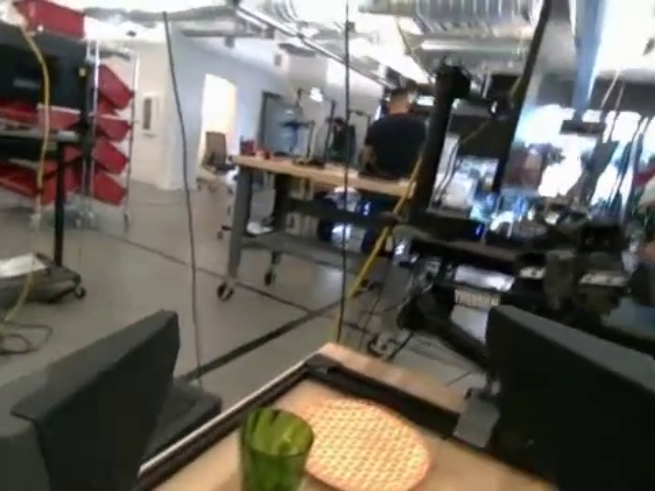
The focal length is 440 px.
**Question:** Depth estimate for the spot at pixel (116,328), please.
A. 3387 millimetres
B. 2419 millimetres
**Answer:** B

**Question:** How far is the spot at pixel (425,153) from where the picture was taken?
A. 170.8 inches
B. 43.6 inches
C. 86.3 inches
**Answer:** B

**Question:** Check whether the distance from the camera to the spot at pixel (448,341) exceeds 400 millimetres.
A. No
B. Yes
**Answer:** B

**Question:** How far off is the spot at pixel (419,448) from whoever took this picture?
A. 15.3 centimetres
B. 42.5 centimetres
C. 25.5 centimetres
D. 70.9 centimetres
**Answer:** D

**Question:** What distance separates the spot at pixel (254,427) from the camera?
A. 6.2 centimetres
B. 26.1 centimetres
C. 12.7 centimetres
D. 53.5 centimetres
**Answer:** D

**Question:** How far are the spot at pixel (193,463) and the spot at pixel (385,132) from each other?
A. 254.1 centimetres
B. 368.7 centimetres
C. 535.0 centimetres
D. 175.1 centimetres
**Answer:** A

